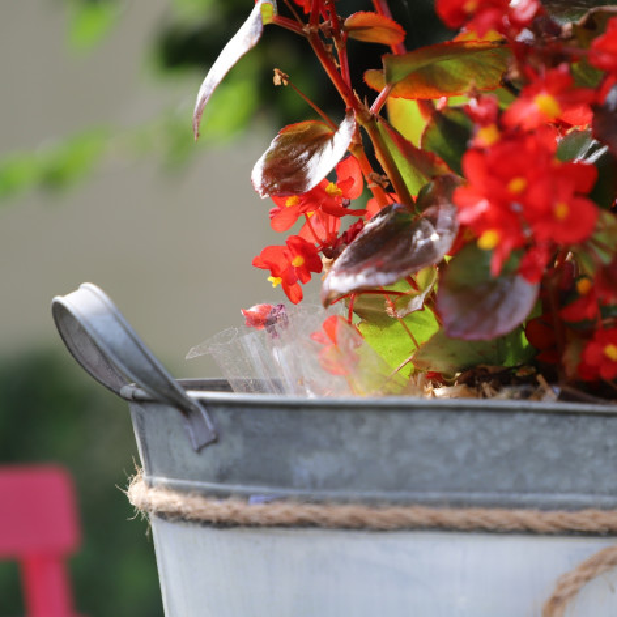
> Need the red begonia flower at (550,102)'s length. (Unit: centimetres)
3.0
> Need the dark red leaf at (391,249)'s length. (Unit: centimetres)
5.3
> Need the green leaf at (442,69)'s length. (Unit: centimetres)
5.5
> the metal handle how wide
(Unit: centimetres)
2.0
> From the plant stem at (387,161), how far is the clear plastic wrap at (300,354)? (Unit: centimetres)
8.1
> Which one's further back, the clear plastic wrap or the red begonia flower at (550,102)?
clear plastic wrap
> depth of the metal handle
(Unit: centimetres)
49.0
